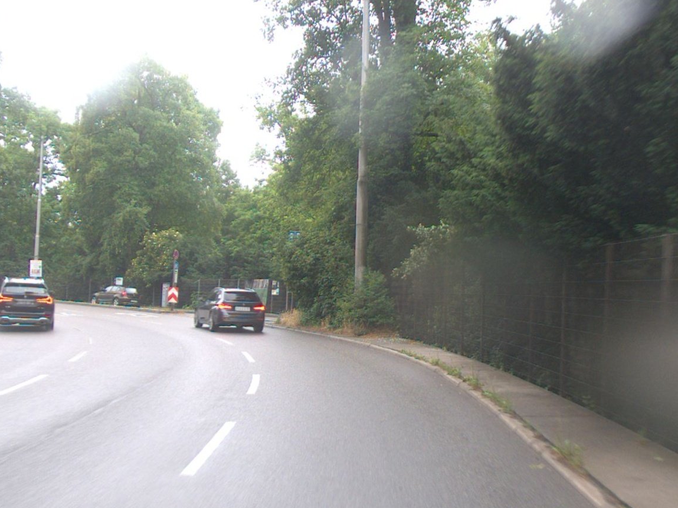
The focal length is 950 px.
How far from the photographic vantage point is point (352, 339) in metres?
27.5

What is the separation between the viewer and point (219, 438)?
9692 mm

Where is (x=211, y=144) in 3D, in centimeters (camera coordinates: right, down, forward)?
(-983, -807, 7481)

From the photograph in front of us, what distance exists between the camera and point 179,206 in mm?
72037

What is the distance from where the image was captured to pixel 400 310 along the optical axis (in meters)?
29.4

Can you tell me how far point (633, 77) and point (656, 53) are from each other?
148 centimetres

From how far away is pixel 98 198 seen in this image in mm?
73276

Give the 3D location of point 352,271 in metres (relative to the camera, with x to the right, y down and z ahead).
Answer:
(0.46, 0.56, 31.74)

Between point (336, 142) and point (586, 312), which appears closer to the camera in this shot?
point (586, 312)

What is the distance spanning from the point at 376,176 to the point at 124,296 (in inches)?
1370

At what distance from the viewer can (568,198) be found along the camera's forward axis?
12.2 meters

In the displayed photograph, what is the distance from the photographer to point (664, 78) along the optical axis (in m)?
9.61

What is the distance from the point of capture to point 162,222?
80.3 meters

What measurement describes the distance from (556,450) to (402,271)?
18426 mm

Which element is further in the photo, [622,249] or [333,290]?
[333,290]

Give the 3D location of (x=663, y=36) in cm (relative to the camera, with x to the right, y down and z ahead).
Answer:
(325, -208, 946)

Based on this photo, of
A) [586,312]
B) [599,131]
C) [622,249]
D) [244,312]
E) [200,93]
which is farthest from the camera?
[200,93]

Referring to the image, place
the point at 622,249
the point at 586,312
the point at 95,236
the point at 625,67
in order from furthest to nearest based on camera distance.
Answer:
the point at 95,236, the point at 586,312, the point at 622,249, the point at 625,67

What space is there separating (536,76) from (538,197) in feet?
8.45

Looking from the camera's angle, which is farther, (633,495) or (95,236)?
(95,236)

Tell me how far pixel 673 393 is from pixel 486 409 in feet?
8.07

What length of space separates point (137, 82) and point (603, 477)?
67.6m

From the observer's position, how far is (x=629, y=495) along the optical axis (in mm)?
6552
